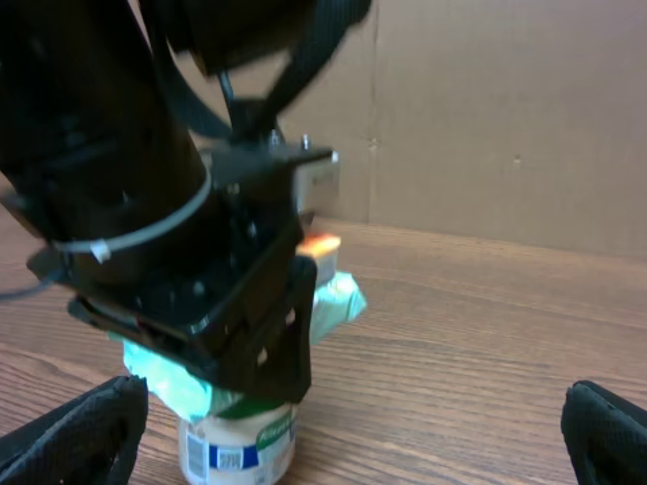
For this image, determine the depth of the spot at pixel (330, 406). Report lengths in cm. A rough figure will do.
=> About 33 cm.
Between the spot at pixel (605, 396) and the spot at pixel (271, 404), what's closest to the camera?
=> The spot at pixel (605, 396).
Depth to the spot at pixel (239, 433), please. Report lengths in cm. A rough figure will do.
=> About 21 cm.
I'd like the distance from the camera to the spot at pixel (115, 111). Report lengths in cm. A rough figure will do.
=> About 13 cm.
